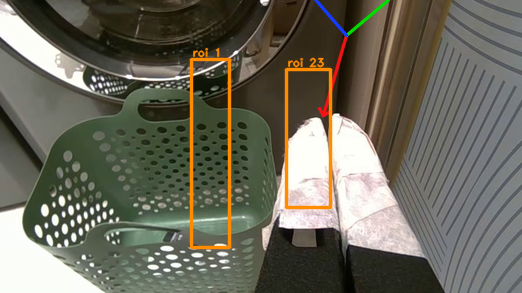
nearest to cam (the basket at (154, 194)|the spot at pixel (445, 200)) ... the spot at pixel (445, 200)
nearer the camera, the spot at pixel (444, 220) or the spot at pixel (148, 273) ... the spot at pixel (444, 220)
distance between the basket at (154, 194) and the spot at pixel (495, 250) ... 0.709 m
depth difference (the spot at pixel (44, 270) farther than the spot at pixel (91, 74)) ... 0.163 m
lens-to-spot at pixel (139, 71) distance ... 0.683 m
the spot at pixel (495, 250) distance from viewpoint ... 0.296 m
